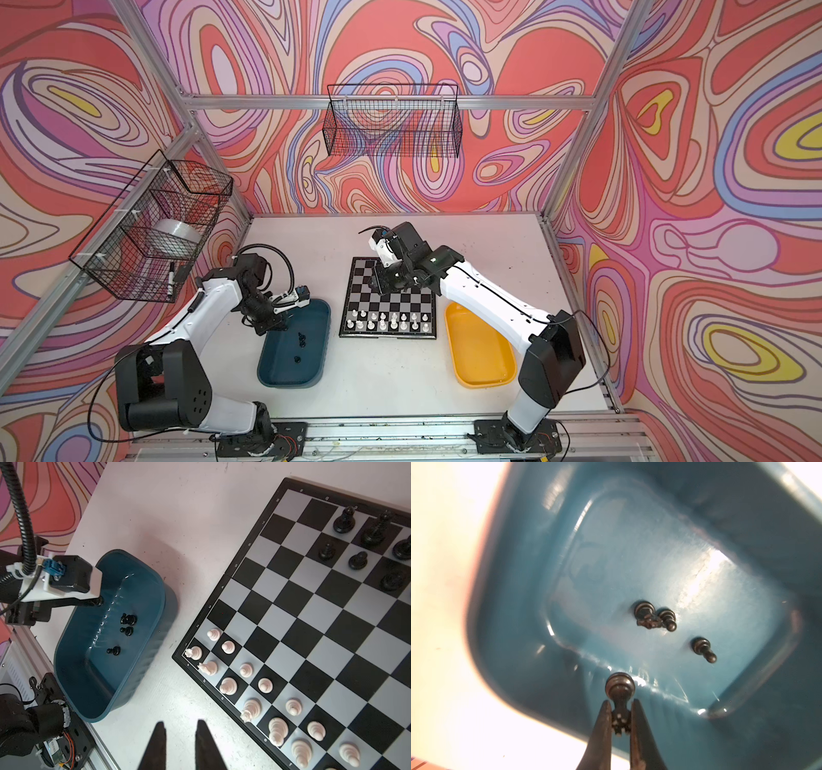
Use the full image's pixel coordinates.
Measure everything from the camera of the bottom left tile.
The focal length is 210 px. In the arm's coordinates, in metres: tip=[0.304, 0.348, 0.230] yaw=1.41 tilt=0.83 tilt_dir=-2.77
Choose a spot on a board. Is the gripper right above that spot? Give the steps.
Board: at (323, 516)
Spot straight below the gripper: (252, 687)
Error right in the picture ≈ 0.098 m
Error up in the picture ≈ 0.189 m
Picture right, in the arm's axes = (cos(yaw), sin(yaw)) = (cos(1.41), sin(1.41)) = (0.160, 0.987)
Picture up, in the arm's axes = (-sin(yaw), cos(yaw)) = (-0.987, 0.160)
Move = error right * picture right + error up * picture up = 0.098 * (0.160, 0.987) + 0.189 * (-0.987, 0.160) = (-0.171, 0.127) m
Goal = tip + move = (0.304, 0.348) + (-0.171, 0.127) = (0.133, 0.475) m
Length of the move = sqrt((-0.171)^2 + 0.127^2) = 0.213 m
Lined up (within 0.02 m)? 0.213 >= 0.02, so no
